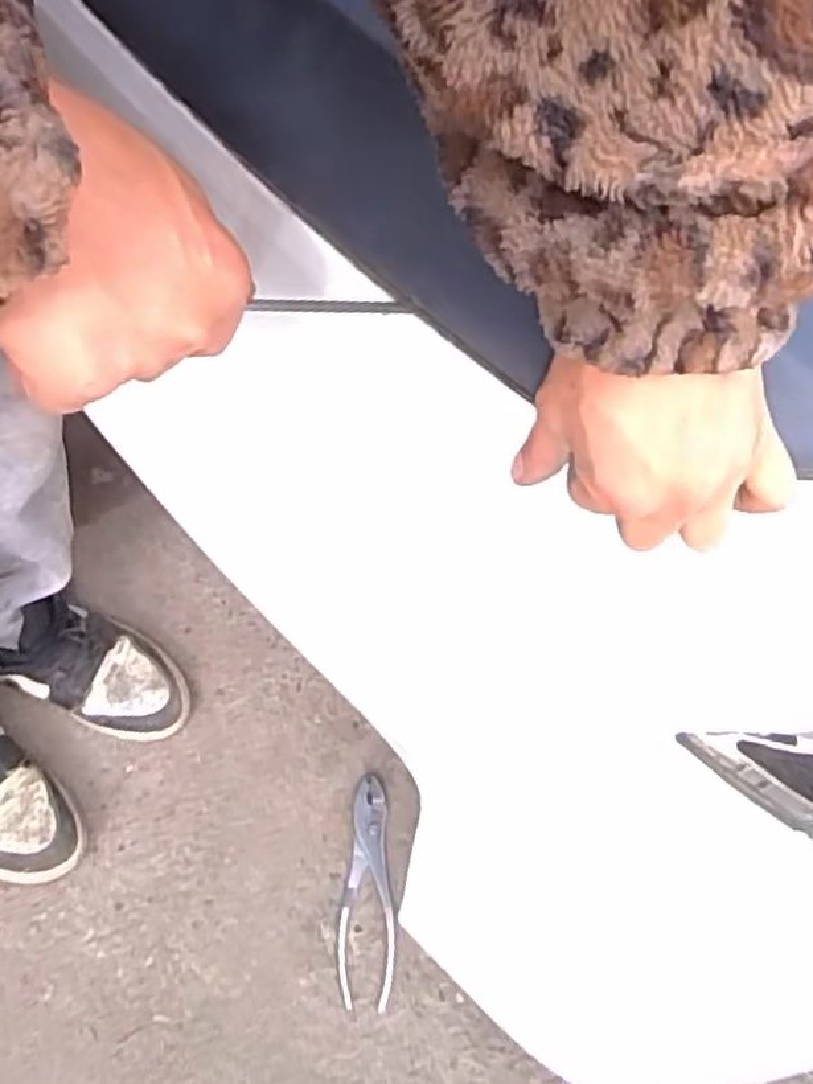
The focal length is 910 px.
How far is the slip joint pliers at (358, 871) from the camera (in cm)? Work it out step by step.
Opposite edges: (361, 777), (352, 1011)
Actual size parallel to the image plane ≈ 21.1 cm
Apparent size = √((361 - 352)² + (1011 - 777)²) = 234 px
Distance = focal length × actual size / apparent size = 910 × 21.1 / 234 = 82.1 cm
